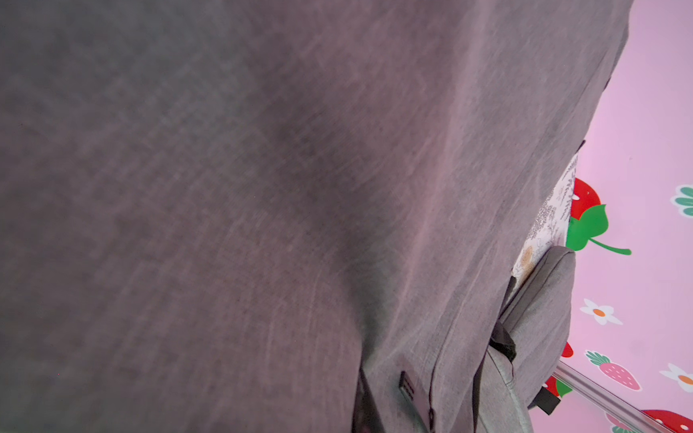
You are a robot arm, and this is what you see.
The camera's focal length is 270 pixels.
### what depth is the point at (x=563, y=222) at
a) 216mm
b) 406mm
b) 406mm

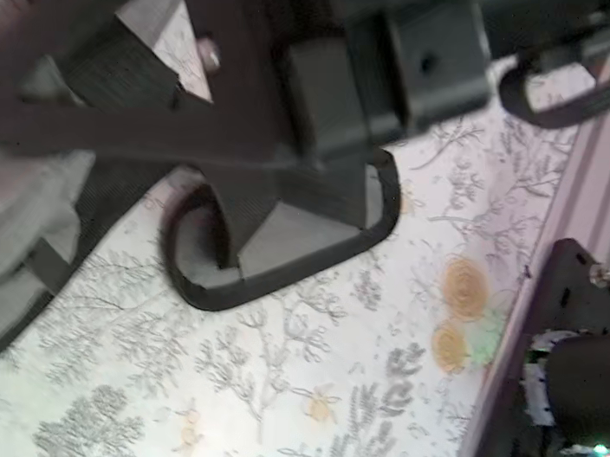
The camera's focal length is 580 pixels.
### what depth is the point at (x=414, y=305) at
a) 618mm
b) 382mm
b) 382mm

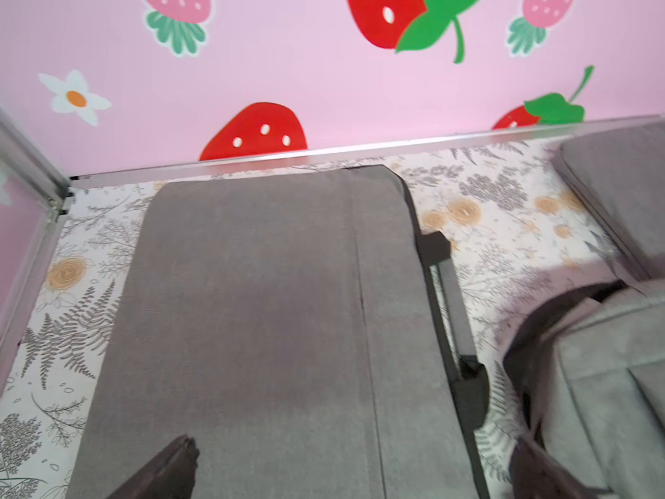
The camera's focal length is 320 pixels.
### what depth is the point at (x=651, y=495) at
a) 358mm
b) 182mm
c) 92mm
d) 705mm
b) 182mm

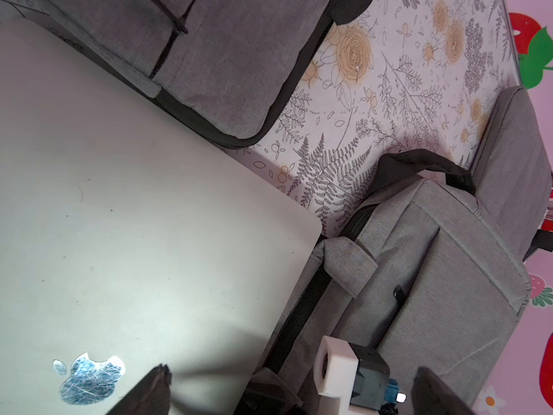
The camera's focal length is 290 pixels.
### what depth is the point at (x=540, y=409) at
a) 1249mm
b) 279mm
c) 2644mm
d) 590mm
d) 590mm

